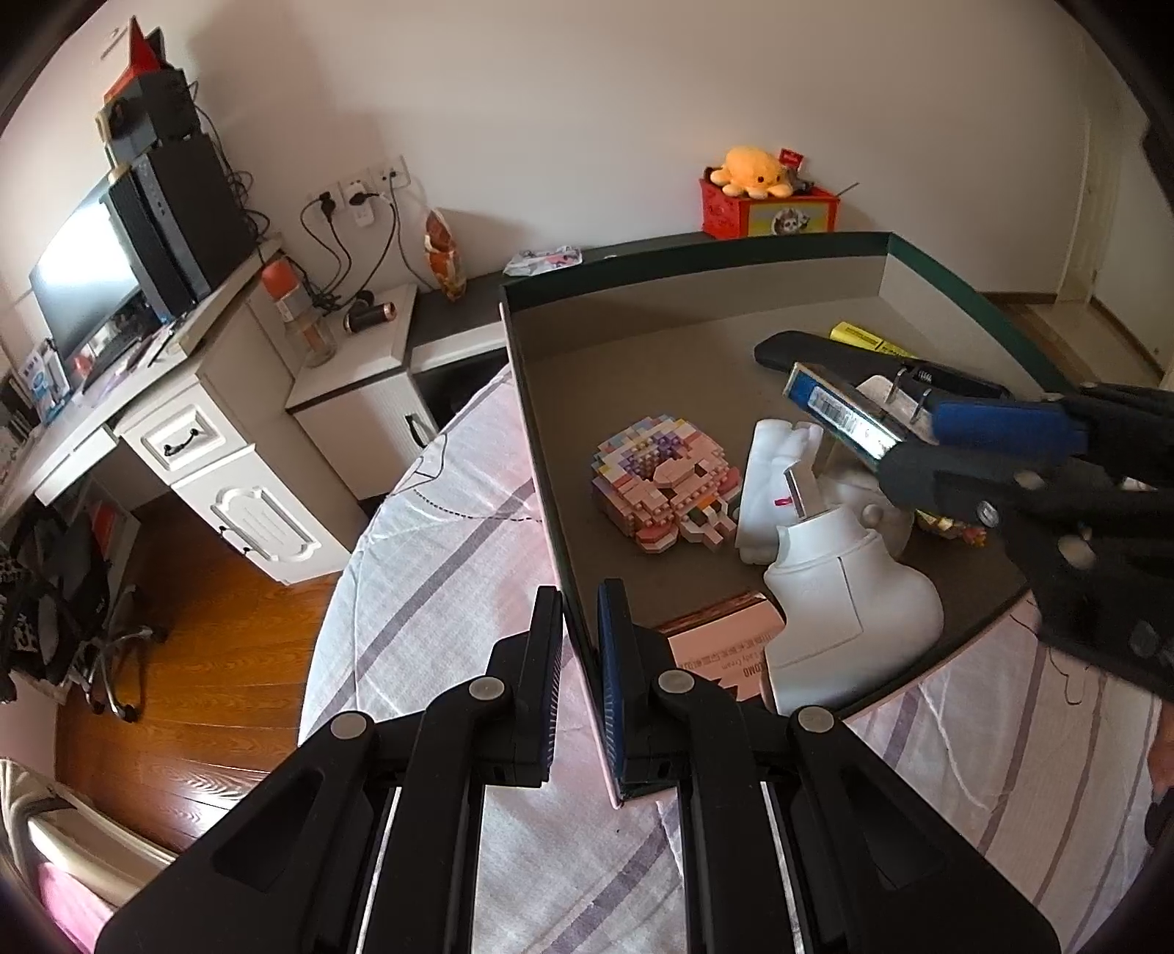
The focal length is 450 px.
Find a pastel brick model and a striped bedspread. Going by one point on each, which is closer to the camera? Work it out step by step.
Pastel brick model: at (666, 485), depth ≈ 16.4 cm
Striped bedspread: at (596, 869), depth ≈ 10.4 cm
Compare the depths: 10.4 < 16.4
Answer: striped bedspread
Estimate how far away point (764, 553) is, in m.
0.145
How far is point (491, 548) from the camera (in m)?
0.188
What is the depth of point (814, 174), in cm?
97.4
